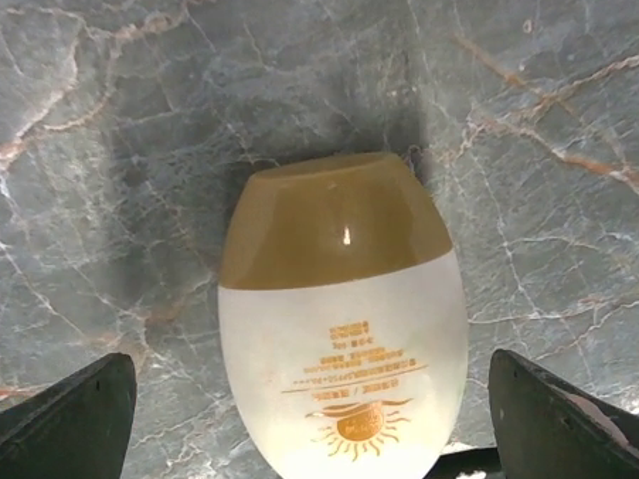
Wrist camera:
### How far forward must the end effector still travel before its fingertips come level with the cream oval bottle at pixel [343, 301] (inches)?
Around 0.2 in forward.

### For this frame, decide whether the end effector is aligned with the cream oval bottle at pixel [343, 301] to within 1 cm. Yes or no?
No.

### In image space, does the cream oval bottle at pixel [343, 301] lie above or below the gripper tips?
The cream oval bottle at pixel [343, 301] appears above the gripper tips in the photo.

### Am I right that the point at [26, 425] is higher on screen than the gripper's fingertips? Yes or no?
No.

